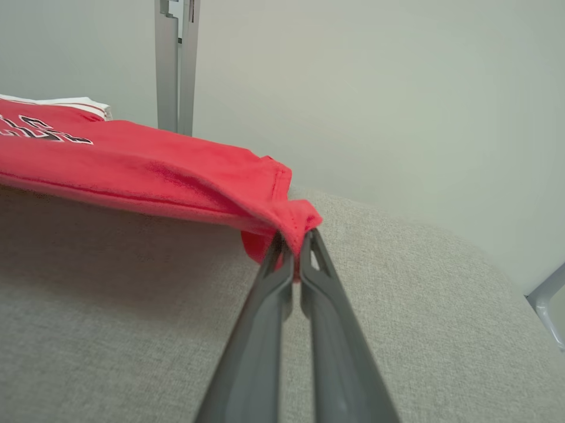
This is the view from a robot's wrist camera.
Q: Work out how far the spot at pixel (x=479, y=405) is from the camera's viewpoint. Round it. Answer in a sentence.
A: Relative to the camera, the spot at pixel (x=479, y=405) sits at a depth of 18 cm.
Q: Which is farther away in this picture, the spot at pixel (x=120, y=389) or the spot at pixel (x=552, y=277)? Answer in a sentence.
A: Measured from the camera, the farther of the spot at pixel (x=120, y=389) and the spot at pixel (x=552, y=277) is the spot at pixel (x=552, y=277).
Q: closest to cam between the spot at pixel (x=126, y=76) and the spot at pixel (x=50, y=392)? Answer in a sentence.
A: Between the spot at pixel (x=126, y=76) and the spot at pixel (x=50, y=392), the one closer to the camera is the spot at pixel (x=50, y=392).
